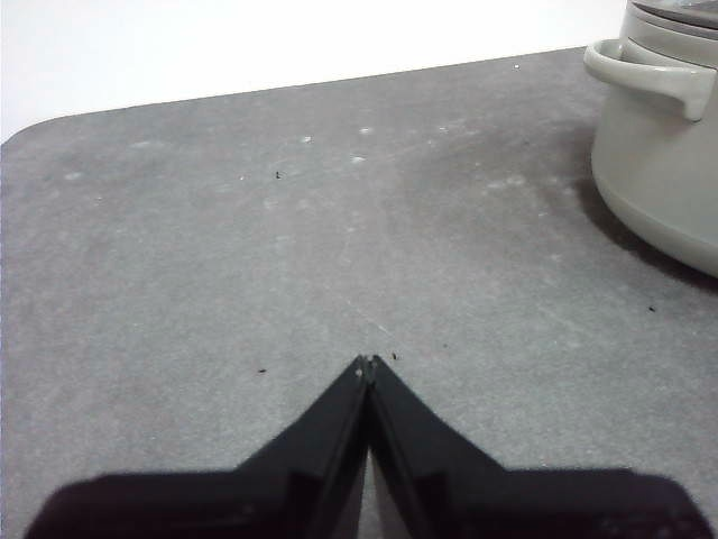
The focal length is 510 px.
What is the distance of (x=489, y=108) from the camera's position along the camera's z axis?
559 mm

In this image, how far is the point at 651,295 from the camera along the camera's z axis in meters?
0.29

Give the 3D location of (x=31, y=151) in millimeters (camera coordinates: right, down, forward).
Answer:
(-385, -137, 587)

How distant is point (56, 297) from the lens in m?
0.35

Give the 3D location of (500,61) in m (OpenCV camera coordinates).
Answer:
(0.181, -0.284, 0.696)

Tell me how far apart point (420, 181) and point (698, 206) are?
21.8 centimetres

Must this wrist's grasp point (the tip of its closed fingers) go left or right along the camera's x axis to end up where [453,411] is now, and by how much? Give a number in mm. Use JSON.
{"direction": "right", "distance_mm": 41}

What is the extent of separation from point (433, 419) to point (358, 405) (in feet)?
0.06

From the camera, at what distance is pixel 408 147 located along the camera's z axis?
1.629 feet

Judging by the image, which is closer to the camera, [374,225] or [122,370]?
[122,370]

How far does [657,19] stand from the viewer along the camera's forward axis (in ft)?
0.87

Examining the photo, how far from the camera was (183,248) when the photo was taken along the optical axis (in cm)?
38.5

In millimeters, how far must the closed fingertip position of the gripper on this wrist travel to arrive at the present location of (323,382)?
140

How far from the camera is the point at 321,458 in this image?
0.268 ft

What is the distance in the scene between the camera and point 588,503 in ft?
0.17

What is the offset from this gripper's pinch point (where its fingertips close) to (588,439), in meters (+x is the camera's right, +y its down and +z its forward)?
(0.097, 0.048, 0.093)

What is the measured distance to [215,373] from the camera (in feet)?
0.92

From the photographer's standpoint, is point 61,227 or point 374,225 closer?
point 374,225

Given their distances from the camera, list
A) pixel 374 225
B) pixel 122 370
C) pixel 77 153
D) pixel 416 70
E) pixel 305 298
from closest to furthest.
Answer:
pixel 122 370 < pixel 305 298 < pixel 374 225 < pixel 77 153 < pixel 416 70

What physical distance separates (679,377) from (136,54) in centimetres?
69.1

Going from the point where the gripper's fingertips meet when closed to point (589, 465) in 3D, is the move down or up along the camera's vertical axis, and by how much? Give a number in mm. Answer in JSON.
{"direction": "down", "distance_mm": 56}

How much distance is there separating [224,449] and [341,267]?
146mm

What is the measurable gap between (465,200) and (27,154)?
502 mm

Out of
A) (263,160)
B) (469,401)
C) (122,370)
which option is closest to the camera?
(469,401)

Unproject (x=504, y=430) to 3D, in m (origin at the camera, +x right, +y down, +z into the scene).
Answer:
(0.062, 0.073, 0.233)

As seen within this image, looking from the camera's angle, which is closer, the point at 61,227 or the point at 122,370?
the point at 122,370

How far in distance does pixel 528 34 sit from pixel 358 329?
584 mm
